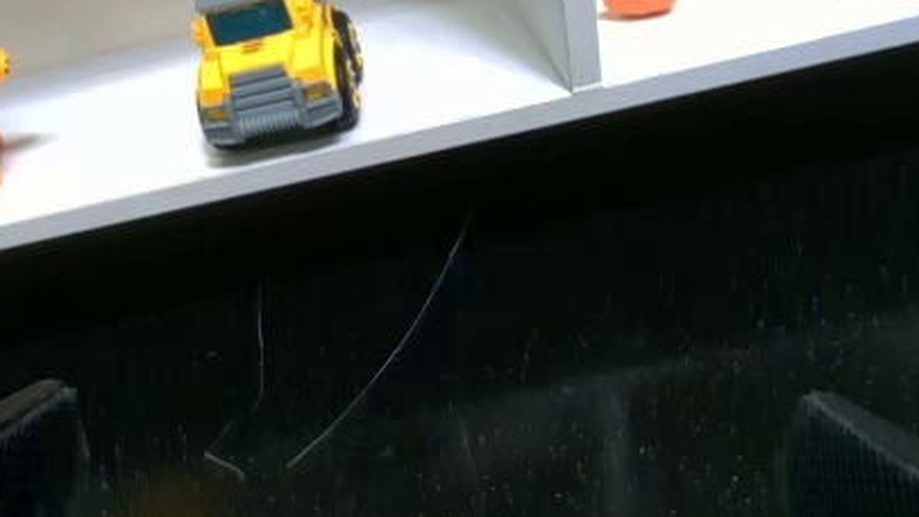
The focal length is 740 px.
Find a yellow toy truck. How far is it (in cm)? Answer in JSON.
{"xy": [280, 73], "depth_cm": 28.1}
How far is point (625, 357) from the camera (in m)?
0.30
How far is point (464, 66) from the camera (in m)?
0.34
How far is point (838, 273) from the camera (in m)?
0.31
